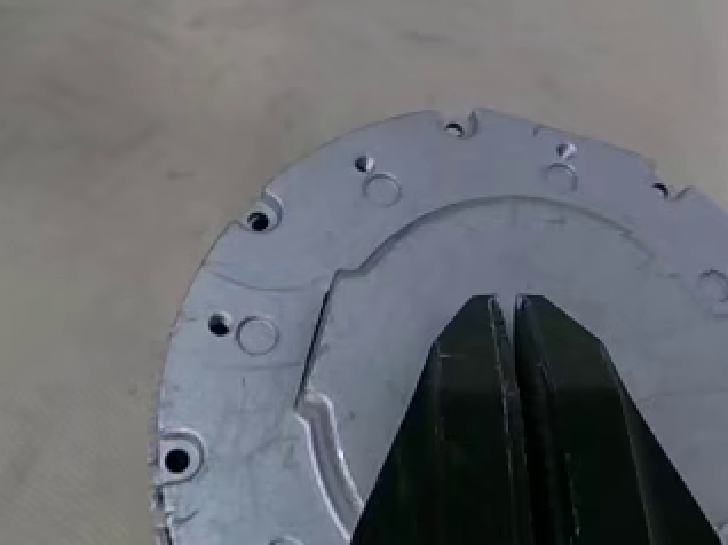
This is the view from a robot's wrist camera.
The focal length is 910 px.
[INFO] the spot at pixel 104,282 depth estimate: 0.14 m
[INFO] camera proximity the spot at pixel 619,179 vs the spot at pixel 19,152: the spot at pixel 619,179
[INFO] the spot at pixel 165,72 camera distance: 0.16 m
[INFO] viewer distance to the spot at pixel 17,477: 0.13 m
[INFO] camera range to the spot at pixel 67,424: 0.13 m
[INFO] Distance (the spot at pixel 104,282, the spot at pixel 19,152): 0.03 m
